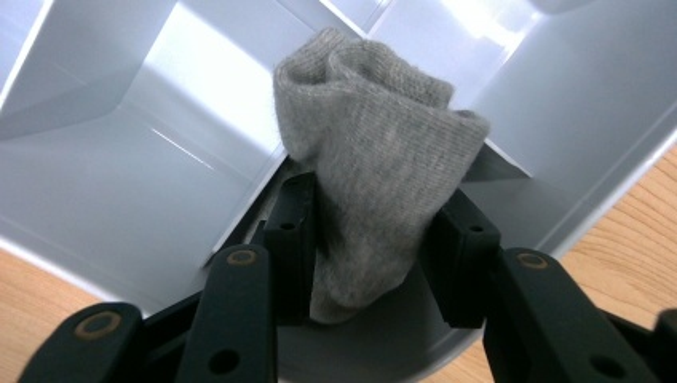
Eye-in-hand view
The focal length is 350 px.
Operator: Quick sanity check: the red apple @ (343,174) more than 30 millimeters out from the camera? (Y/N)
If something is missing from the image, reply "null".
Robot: null
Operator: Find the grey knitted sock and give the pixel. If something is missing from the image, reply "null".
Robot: (376,168)
